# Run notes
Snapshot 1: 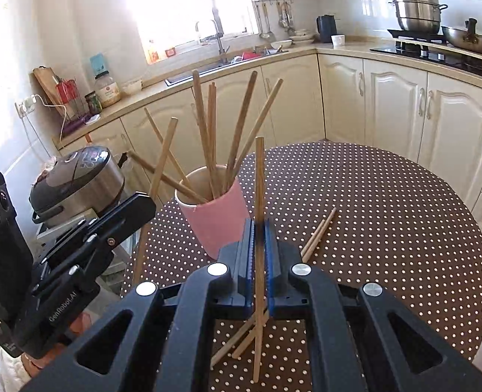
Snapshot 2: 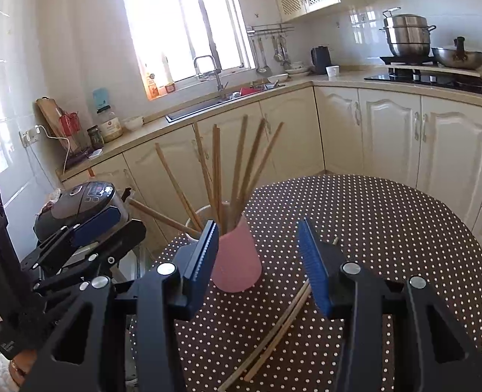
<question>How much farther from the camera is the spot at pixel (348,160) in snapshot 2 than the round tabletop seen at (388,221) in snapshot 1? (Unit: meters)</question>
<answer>1.139</answer>
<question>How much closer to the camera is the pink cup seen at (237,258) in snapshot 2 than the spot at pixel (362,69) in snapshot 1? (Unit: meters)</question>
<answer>0.697</answer>
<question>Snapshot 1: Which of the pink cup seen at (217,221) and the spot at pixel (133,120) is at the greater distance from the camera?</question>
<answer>spot at pixel (133,120)</answer>
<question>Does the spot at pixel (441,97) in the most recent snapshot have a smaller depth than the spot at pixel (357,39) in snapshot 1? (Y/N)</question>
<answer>Y.</answer>
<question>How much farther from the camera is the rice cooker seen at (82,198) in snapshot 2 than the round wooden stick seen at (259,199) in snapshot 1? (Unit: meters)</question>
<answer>0.471</answer>
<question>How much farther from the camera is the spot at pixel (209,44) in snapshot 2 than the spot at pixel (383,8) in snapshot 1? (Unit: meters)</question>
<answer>0.605</answer>
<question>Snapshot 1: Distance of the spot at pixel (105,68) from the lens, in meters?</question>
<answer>1.216</answer>
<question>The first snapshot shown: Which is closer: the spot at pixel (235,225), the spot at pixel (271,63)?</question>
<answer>spot at pixel (235,225)</answer>
